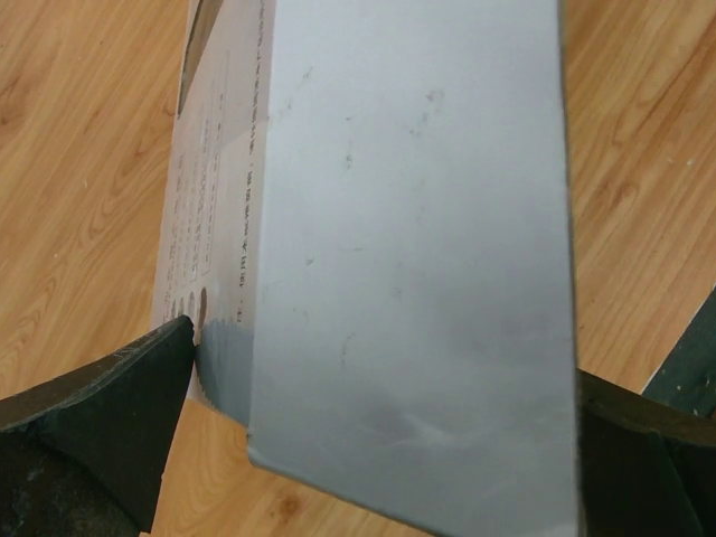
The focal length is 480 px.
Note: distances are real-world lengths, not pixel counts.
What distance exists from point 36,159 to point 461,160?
0.460 metres

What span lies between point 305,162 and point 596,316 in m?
0.212

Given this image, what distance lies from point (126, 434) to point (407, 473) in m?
0.060

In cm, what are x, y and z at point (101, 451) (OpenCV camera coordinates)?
(-4.7, 3.4, 8.6)

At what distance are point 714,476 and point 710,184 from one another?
0.242 metres

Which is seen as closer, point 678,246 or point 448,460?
point 448,460

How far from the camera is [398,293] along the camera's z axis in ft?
0.265

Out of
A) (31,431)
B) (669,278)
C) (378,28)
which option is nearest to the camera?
(31,431)

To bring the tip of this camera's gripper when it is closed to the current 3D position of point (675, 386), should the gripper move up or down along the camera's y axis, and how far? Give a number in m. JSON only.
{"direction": "down", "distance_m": 0.038}

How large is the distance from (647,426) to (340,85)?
0.077 meters

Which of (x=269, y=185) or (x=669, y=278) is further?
(x=669, y=278)

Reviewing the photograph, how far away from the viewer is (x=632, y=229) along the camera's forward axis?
0.835 ft

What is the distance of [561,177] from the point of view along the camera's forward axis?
3.10 inches

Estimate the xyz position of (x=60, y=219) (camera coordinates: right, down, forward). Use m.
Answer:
(-0.249, -0.041, 0.393)

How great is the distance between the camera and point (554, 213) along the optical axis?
78 mm

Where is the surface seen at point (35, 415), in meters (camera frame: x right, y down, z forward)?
(-0.050, 0.023, 0.072)

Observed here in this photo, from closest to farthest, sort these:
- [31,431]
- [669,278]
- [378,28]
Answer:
[31,431]
[378,28]
[669,278]

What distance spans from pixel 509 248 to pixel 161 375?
0.285 ft

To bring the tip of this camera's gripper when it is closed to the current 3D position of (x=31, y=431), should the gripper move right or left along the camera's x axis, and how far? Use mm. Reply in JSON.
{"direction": "left", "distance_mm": 39}

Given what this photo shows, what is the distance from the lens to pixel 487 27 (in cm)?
8.5

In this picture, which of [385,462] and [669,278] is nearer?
[385,462]

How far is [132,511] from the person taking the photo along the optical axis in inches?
3.95

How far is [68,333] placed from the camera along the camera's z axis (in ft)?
1.206

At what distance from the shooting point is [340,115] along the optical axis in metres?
0.090

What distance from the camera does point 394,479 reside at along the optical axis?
0.244 feet

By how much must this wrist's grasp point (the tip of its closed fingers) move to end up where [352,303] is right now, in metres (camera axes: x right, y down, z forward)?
(0.007, -0.013, -0.066)

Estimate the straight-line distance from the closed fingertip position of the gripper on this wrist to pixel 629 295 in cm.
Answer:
17.6
